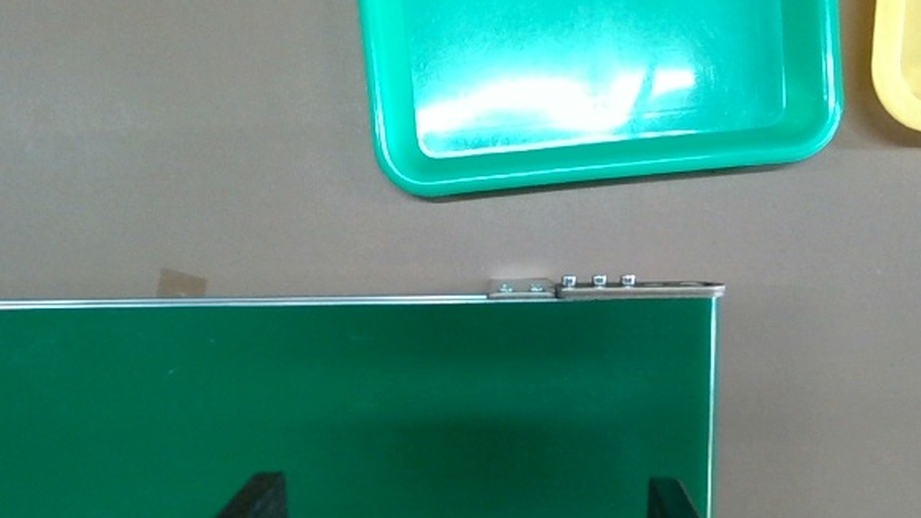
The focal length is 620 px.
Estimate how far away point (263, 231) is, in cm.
36.7
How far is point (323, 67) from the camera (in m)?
0.356
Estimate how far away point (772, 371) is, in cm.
36.4
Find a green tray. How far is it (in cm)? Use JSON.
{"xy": [563, 32], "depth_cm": 34.8}
